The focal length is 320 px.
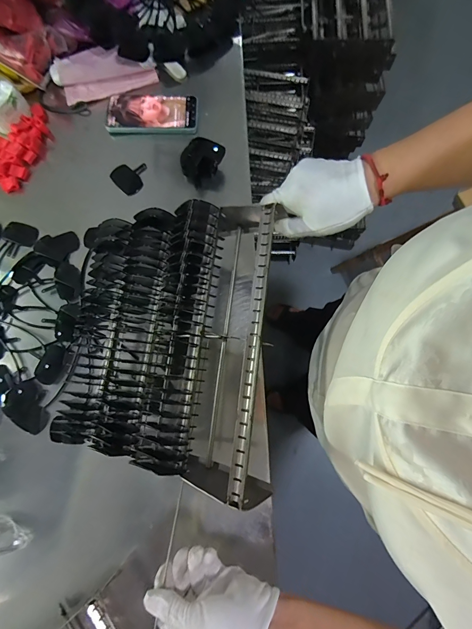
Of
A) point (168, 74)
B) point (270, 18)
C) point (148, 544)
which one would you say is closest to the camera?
point (148, 544)

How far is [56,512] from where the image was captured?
0.469m

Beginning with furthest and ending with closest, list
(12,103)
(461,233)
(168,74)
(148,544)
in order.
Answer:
(168,74) → (12,103) → (148,544) → (461,233)

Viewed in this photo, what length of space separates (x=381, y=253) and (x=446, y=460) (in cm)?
103.3

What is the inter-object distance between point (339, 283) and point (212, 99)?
37.96 inches

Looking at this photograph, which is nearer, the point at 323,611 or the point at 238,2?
the point at 323,611

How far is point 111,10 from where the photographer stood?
58.8cm

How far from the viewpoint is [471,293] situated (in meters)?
0.178

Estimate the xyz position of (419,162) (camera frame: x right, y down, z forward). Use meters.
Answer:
(0.173, -0.143, 0.302)

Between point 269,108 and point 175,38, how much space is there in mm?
331

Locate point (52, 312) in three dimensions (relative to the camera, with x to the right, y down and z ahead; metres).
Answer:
(-0.288, -0.003, 0.501)

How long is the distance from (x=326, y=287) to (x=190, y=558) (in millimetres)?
1218

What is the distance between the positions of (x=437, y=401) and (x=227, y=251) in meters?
0.380

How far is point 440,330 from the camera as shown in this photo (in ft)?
0.618

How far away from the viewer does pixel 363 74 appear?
3.504ft

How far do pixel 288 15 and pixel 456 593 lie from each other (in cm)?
133.8

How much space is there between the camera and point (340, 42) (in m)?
0.939

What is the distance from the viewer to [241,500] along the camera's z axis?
0.285m

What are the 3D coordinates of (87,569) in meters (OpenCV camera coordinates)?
(-0.207, 0.354, 0.444)

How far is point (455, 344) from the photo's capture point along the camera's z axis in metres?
0.186

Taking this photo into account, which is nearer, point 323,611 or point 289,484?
point 323,611

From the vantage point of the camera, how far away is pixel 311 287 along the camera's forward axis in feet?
4.615

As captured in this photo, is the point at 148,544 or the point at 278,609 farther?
the point at 148,544
